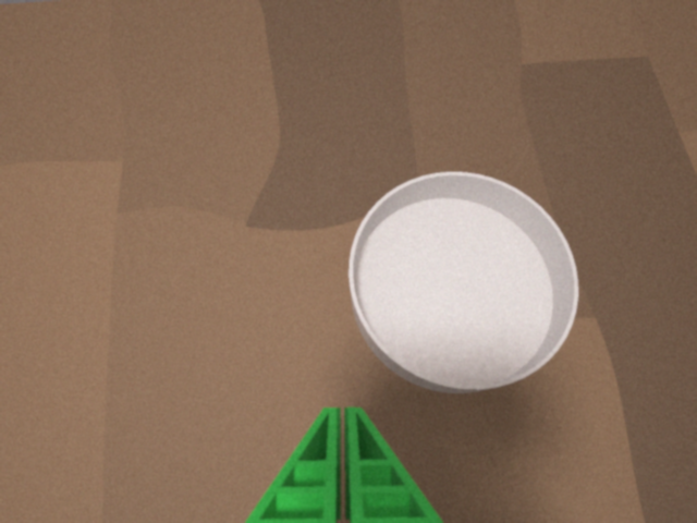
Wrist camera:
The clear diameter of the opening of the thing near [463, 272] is 7.3 cm.
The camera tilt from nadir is 21 deg.
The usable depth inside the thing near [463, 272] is 1.6 cm.
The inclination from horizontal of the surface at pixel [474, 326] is 0 deg.
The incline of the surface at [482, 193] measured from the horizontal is 87 deg.
